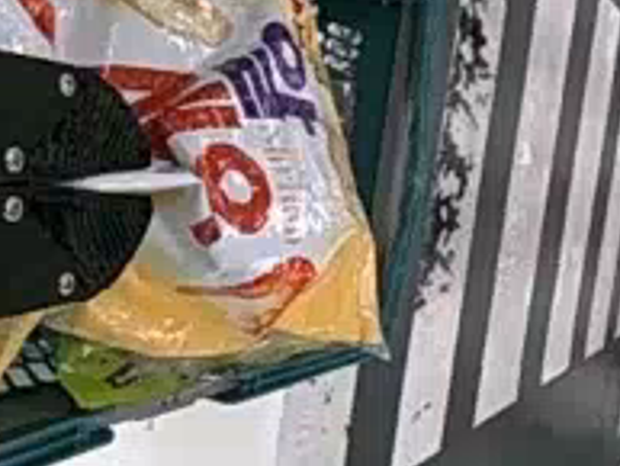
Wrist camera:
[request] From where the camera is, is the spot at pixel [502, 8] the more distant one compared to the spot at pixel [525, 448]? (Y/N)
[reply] N
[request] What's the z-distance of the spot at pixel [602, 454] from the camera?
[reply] Roughly 5.71 meters.
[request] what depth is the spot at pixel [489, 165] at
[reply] Around 2.76 meters.
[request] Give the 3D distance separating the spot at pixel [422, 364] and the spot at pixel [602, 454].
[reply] Close to 3.96 meters.
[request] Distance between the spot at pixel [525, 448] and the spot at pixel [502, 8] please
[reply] Close to 2.44 meters.
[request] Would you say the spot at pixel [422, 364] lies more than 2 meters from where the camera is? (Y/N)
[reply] Y
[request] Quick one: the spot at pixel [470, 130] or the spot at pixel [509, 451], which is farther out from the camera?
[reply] Farther: the spot at pixel [509, 451]
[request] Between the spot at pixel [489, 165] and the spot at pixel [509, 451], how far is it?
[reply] Close to 1.69 meters.
